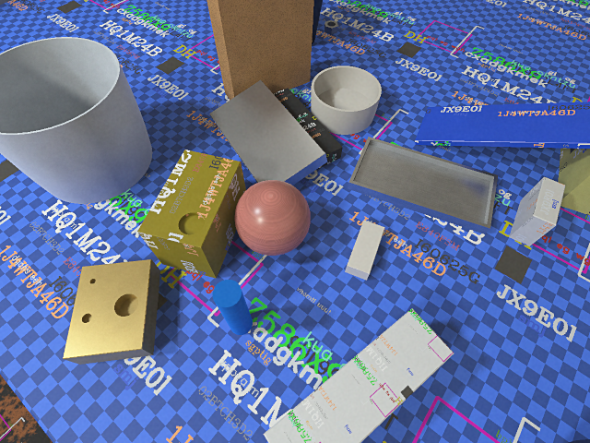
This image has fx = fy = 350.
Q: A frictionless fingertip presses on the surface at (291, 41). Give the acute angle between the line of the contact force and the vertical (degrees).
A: 90
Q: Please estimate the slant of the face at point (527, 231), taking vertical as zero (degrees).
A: 0
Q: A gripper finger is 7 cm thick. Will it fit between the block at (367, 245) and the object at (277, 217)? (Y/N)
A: N.
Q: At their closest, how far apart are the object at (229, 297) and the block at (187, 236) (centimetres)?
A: 4
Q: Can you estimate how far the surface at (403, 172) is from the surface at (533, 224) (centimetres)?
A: 13
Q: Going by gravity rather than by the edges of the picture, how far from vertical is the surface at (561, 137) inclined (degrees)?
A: 68
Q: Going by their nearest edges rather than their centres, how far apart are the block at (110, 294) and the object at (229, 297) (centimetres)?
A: 6
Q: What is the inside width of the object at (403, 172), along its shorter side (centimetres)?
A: 7
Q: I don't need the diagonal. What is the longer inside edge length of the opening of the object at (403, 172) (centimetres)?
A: 14
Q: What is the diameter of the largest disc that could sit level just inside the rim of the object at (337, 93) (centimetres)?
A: 8
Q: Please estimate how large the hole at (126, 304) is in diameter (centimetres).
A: 2
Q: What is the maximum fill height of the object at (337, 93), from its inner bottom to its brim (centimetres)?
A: 3
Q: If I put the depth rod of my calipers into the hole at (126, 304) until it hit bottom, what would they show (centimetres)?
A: 1
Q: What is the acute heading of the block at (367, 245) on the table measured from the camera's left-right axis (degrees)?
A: 67
